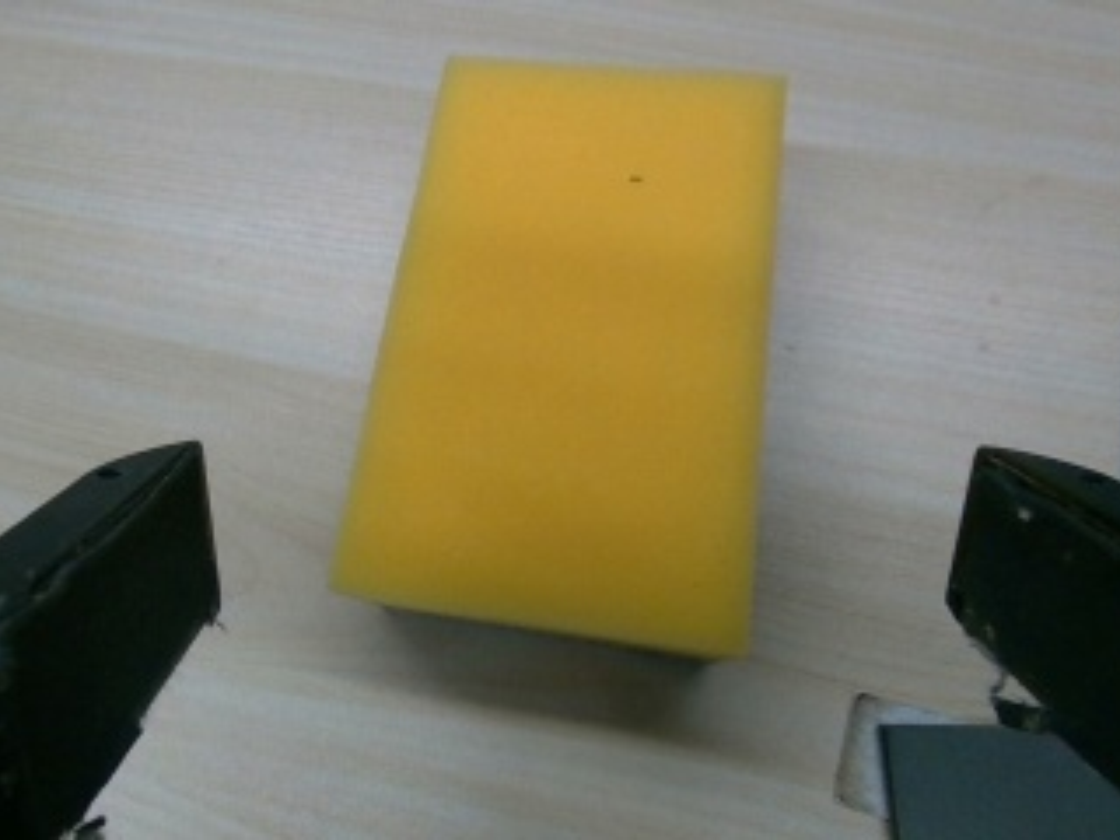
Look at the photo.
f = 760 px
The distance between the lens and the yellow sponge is 5 inches.
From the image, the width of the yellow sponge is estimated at 3 inches.
